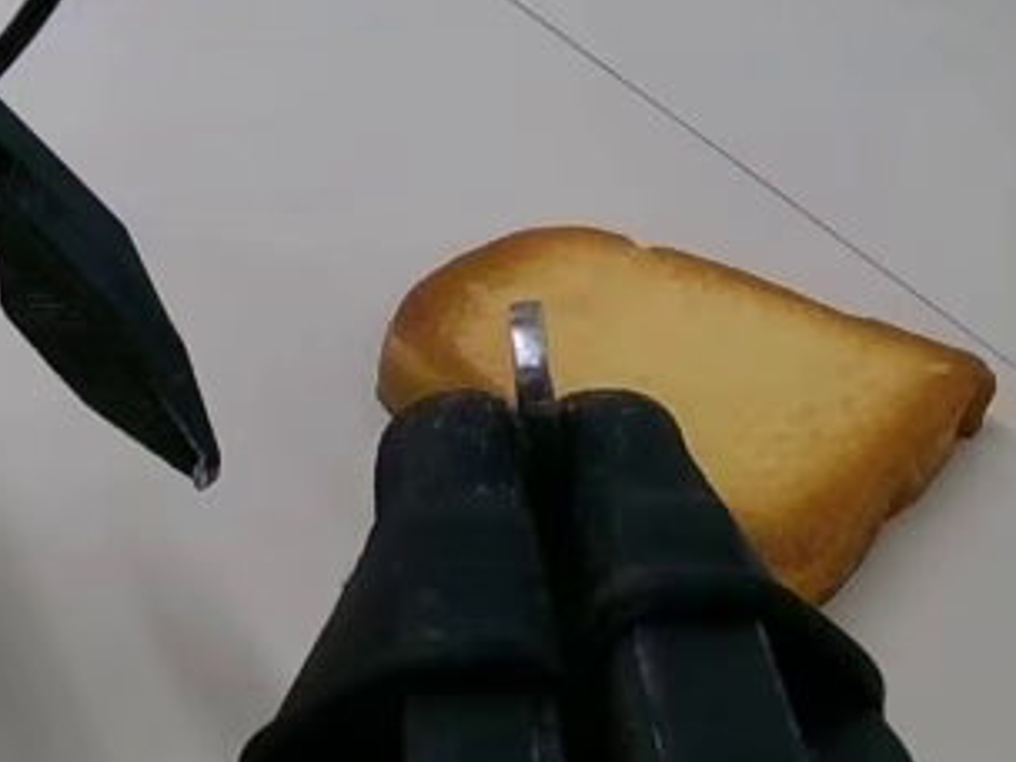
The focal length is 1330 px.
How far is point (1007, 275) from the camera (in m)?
0.410
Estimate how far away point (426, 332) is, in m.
0.340
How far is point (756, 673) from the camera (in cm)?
6.5
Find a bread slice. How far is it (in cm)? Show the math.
Position in the image: (820, 416)
Opposite edges: (437, 271), (921, 490)
Size in pixels = sqrt((921 - 437)**2 + (490 - 271)**2) = 531 px
True size ~ 13.6 cm
Depth = focal length * true size / size in pixels = 1330 * 13.6 / 531 = 34.1 cm
